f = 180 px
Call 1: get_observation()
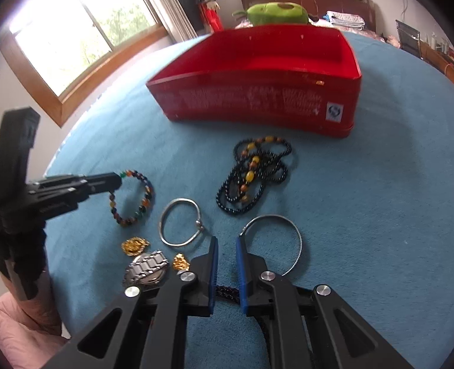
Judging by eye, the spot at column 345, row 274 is 10 cm from the camera.
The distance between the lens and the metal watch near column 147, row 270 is 13 cm.
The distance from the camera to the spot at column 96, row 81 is 103 cm.
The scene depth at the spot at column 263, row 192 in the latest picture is 15 cm.
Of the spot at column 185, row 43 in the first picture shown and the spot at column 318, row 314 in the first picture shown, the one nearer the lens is the spot at column 318, row 314 in the first picture shown.
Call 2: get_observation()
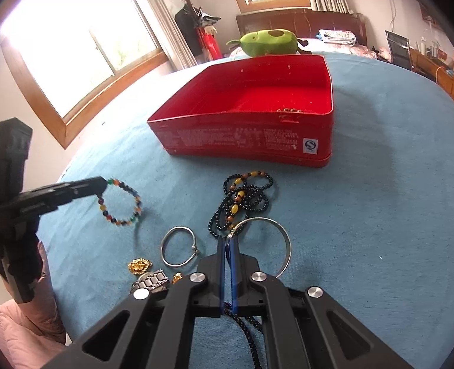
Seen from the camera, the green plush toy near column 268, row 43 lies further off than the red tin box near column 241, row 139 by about 21 cm.
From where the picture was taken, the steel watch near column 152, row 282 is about 15 cm away.
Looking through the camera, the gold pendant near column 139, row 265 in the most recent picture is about 18 cm away.
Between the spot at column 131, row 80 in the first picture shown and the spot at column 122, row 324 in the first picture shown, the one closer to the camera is the spot at column 122, row 324 in the first picture shown.
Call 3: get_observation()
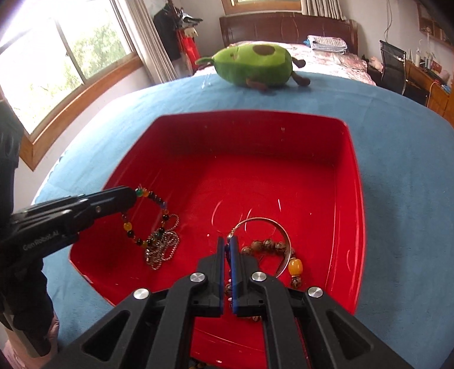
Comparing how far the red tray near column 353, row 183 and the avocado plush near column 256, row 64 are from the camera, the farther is the avocado plush.
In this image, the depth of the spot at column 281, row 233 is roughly 17 cm.
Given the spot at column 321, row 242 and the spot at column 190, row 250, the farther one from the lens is the spot at column 190, row 250.
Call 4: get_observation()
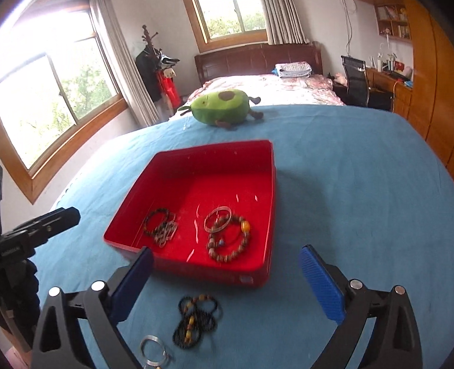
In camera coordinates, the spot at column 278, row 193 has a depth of 31 cm.
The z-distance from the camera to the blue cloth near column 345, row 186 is 28 cm.
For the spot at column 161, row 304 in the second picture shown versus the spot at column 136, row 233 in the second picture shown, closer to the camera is the spot at column 161, row 304 in the second picture shown.
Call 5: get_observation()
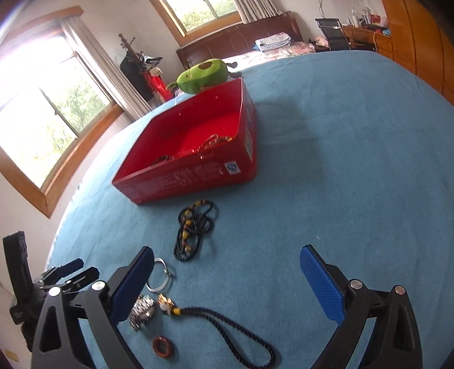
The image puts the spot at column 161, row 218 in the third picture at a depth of 21 cm.
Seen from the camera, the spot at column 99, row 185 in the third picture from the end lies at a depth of 30 cm.
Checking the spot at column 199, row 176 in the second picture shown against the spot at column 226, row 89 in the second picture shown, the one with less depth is the spot at column 199, row 176 in the second picture shown.
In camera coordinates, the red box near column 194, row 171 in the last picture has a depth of 23 cm.
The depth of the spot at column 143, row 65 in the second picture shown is 144 cm.
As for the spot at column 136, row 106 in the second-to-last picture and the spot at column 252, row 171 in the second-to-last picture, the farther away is the spot at column 136, row 106 in the second-to-last picture.
